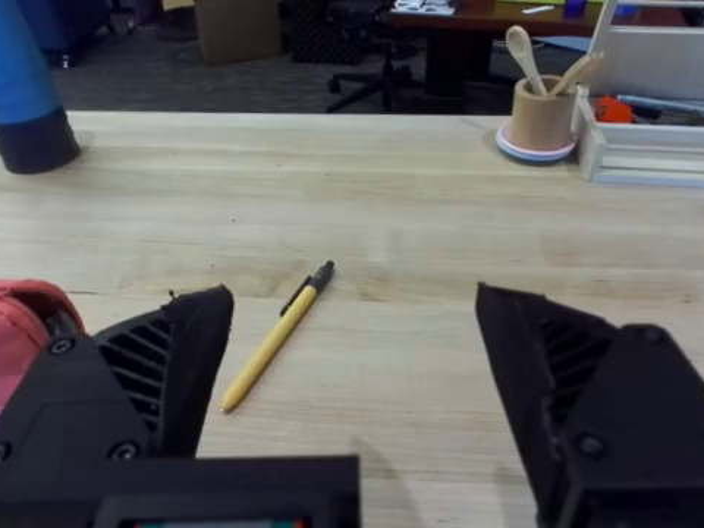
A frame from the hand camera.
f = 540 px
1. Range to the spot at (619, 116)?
~55.1cm
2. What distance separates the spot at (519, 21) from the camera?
~119.9cm
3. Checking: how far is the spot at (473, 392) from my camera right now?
~33.8cm
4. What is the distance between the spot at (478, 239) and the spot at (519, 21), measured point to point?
~95.3cm
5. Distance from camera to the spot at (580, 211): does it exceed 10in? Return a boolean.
True
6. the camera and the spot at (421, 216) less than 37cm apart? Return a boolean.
False
